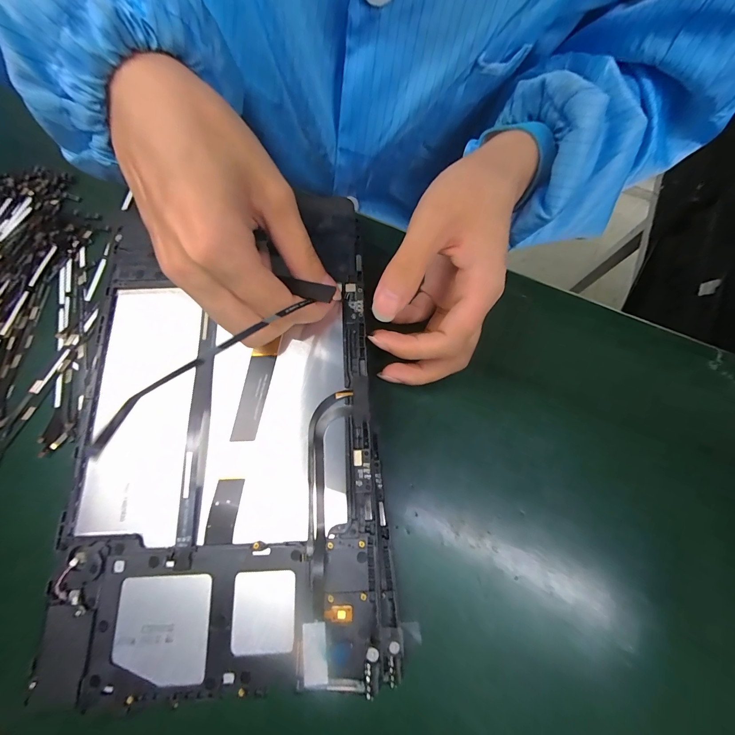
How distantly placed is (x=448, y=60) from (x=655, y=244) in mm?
445

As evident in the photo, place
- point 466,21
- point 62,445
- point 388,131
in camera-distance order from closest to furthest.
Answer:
point 466,21
point 62,445
point 388,131

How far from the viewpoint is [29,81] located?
12.8cm

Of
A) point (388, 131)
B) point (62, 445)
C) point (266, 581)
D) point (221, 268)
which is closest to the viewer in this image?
point (221, 268)

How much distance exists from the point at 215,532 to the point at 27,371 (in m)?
0.174

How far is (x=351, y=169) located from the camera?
262 mm

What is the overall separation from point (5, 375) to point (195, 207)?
7.92 inches

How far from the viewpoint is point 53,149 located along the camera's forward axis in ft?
2.029

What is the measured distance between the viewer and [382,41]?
0.193m

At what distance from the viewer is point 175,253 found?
0.445ft

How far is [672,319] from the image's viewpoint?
1.195 ft

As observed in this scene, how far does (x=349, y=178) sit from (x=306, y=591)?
282mm

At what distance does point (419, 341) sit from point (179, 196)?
118mm

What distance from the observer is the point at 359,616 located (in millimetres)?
146

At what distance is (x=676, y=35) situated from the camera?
199 mm

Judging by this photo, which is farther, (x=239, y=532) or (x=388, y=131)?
(x=388, y=131)

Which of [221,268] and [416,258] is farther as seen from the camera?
[416,258]

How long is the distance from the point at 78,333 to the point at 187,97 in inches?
6.81

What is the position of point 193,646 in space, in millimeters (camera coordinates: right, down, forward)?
(-76, 122, 144)

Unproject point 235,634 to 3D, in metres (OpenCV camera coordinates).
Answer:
(-0.059, 0.118, 0.147)

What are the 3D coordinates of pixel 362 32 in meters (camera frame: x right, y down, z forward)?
(-0.003, -0.194, 0.192)

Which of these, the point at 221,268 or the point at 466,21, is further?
the point at 466,21

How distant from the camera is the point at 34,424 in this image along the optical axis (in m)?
0.205
